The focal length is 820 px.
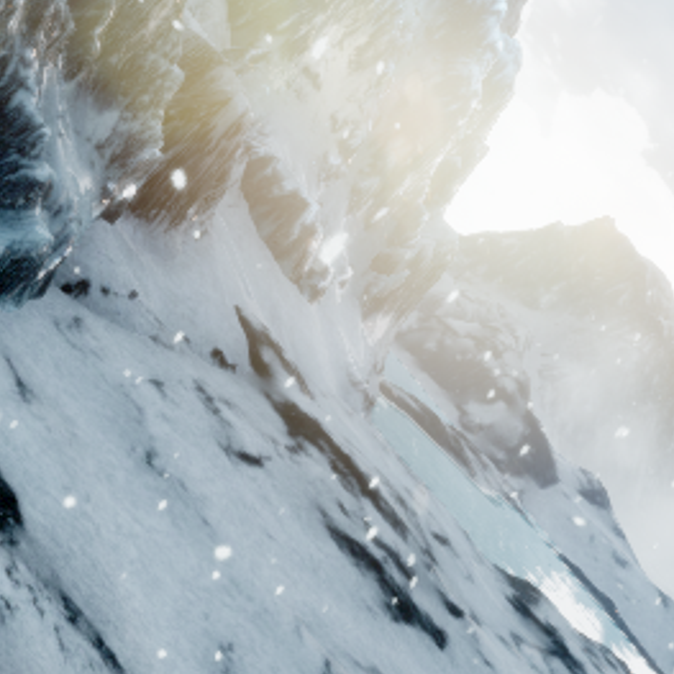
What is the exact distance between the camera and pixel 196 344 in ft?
46.7

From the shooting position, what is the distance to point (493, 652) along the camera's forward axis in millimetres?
15115

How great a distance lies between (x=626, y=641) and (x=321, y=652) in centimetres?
3630

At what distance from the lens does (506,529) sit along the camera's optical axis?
35876 mm

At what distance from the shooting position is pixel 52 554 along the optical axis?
7064mm

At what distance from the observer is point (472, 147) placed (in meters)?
31.1

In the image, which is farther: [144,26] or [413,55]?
[413,55]

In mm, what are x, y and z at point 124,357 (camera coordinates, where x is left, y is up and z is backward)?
(2529, -118, -11516)

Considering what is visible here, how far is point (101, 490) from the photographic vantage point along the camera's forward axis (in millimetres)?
8609

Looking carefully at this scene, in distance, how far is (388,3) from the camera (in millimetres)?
23821

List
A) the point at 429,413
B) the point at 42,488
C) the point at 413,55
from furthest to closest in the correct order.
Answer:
the point at 429,413, the point at 413,55, the point at 42,488

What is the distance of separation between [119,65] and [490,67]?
58.7ft

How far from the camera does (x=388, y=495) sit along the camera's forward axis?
15.6m

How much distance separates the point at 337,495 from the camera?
45.2 feet

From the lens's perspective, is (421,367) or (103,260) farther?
(421,367)

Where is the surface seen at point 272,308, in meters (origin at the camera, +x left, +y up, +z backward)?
(1.22, 0.76, -18.75)

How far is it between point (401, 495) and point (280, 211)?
686 centimetres

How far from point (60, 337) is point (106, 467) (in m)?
2.12

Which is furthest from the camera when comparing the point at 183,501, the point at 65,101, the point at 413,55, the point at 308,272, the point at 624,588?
the point at 624,588

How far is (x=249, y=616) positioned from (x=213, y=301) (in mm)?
7399

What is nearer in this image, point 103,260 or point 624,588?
point 103,260

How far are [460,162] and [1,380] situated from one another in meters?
24.6

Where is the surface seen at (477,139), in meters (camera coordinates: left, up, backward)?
(-5.50, 7.75, -31.10)
